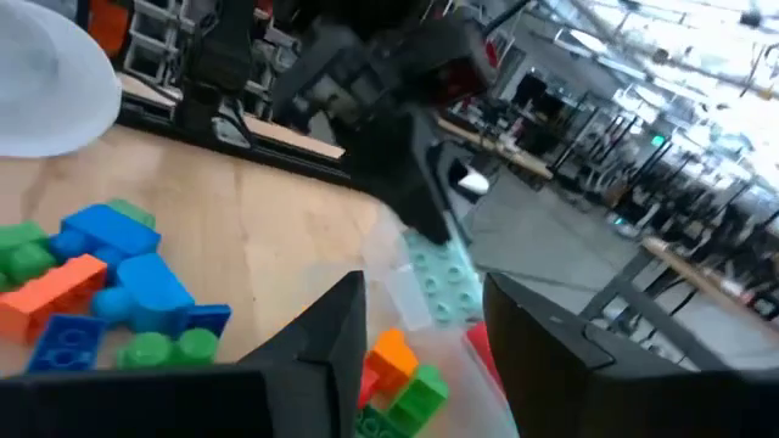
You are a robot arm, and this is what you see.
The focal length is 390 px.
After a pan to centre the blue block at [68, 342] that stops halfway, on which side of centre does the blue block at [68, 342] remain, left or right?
left
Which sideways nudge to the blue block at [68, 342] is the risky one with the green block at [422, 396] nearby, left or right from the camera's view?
right
